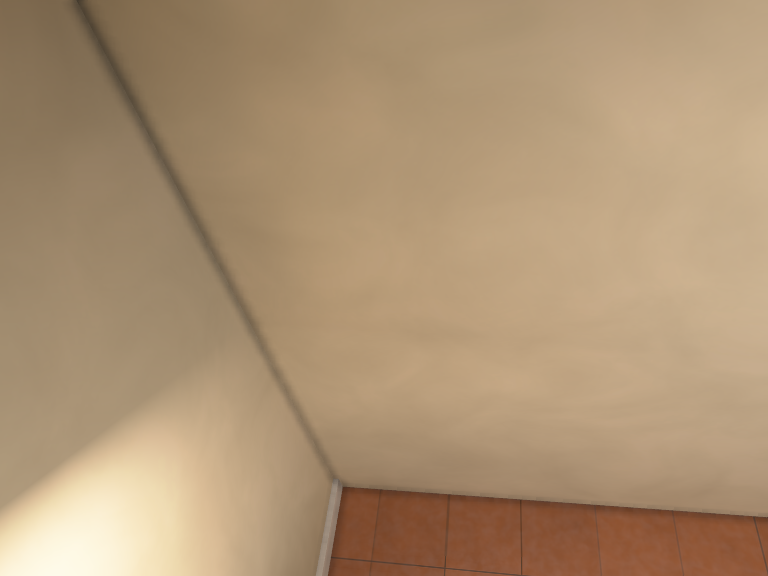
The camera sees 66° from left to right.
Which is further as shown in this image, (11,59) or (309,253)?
(309,253)

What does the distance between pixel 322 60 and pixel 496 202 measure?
0.45m

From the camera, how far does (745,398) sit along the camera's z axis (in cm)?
169.9

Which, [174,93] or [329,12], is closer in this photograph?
[329,12]

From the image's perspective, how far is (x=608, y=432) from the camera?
6.429 feet

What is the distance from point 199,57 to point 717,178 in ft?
3.21

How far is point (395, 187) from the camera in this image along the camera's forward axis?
1.24 meters

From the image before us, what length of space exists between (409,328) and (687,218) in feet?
2.42

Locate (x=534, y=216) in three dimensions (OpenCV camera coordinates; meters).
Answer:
(0.317, -0.151, 1.254)

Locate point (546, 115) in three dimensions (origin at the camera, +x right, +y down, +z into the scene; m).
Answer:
(0.290, -0.307, 1.061)

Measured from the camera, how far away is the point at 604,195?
3.892ft

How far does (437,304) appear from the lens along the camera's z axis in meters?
1.53

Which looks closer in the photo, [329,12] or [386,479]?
[329,12]

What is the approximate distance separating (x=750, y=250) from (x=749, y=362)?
0.45 m

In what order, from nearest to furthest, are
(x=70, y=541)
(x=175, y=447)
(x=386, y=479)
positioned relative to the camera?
(x=70, y=541) → (x=175, y=447) → (x=386, y=479)

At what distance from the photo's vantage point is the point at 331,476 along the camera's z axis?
101.36 inches

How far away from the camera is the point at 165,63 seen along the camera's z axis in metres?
1.07

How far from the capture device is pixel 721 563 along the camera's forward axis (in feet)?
7.43

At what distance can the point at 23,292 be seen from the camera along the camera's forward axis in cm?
89.3

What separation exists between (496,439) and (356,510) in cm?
83.2

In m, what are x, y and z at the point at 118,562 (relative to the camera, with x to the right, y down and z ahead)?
(-0.501, 0.518, 1.123)

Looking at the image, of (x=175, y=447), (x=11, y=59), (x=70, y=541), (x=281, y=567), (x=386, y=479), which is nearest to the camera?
(x=11, y=59)

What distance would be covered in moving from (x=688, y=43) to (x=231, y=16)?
73.4 centimetres
